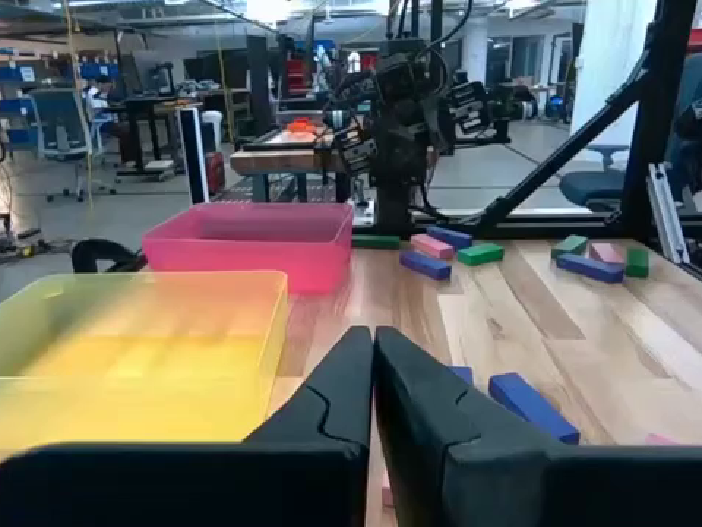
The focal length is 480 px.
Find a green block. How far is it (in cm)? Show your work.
Location: (486, 253)
Endpoints: (458, 260), (502, 249)
Size in the image = sqrt((502 - 458)^2 + (260 - 249)^2) = 45 px
Physical size: about 6.3 cm
Distance from the camera = focal length * physical size / size in the image = 480 * 6.3 / 45 = 67.2 cm
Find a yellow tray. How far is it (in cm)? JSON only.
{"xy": [113, 357], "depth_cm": 45.5}
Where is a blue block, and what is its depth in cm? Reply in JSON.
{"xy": [419, 262], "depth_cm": 62.5}
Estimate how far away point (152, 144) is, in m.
4.885
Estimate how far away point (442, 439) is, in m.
0.061
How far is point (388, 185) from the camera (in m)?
0.724
